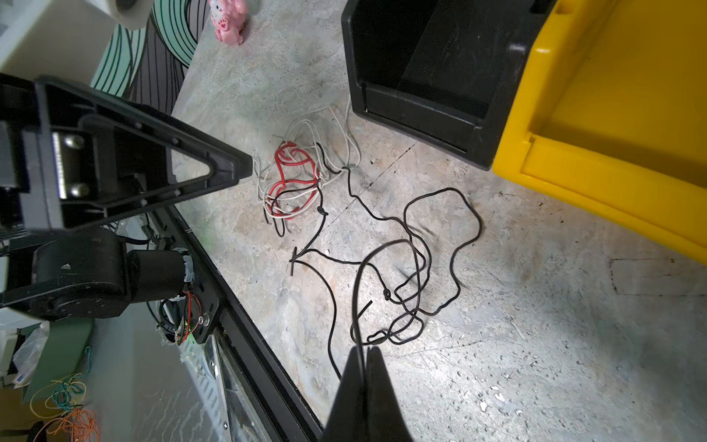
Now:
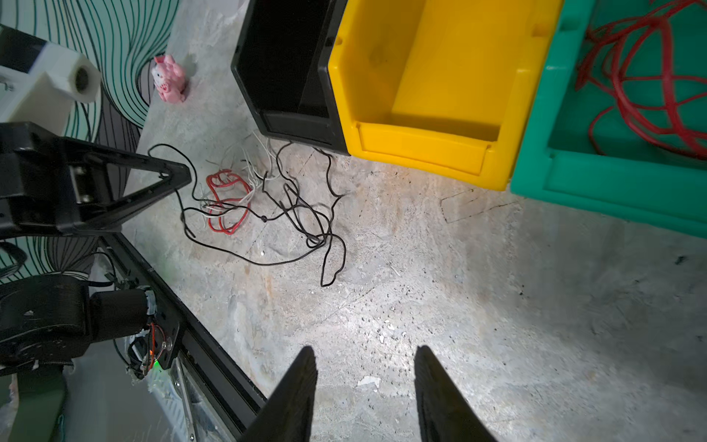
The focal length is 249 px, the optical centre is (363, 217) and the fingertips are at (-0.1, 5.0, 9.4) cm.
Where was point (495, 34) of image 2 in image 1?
out of view
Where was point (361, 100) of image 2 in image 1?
[543, 103]
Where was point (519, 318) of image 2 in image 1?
out of view
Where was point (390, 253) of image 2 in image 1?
[513, 306]
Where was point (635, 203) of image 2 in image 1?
out of view
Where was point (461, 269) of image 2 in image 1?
[629, 362]
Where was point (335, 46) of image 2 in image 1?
[553, 16]
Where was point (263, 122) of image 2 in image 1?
[362, 98]
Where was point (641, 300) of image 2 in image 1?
out of view
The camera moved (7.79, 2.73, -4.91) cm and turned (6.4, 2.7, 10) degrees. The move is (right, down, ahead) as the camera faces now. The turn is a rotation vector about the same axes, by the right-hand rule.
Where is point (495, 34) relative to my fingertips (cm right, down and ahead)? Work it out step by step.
Match in image 1: out of view, so can't triangulate
Depth by eye ~ 18.8 cm
Right of the camera ~ 9.9 cm
Down from the camera ~ -13.0 cm
From the fingertips = (right, down, depth) - fingertips = (9.9, -13.0, 18.8) - (-0.1, 5.0, 9.4) = (10.0, -18.0, 9.4) cm
Between the fingers? no
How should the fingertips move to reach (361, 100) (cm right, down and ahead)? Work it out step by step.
Match in image 1: (543, 103)
Lens distortion: small
Without the rotation = (543, 103) rotated by (-6.4, -2.7, -10) degrees = (500, 112)
Parallax in x = 500 - 361 = 139 px
Pixels from centre = 500 - 363 = 137 px
Depth = (focal length * move right - pixels from centre * move ahead) / parallax = (249 * 7.79 - 137 * (-4.91)) / 139 = (1939.71 - (-672.67)) / 139 = 2612.38 / 139 = 18.8 cm
Right of the camera ~ -0.2 cm
Down from the camera ~ -8.3 cm
From the fingertips = (right, down, depth) - fingertips = (-0.2, -8.3, 18.8) - (-0.1, 5.0, 9.4) = (-0.1, -13.3, 9.4) cm
Between the fingers? no
